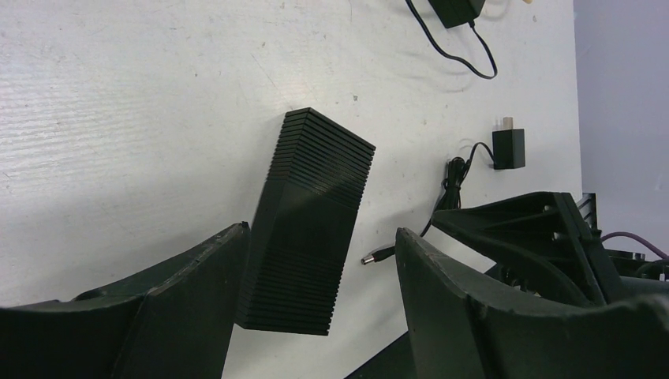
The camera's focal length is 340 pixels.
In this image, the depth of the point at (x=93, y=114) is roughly 168 mm.
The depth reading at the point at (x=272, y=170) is 225 mm.
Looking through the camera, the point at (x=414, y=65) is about 324 mm away.
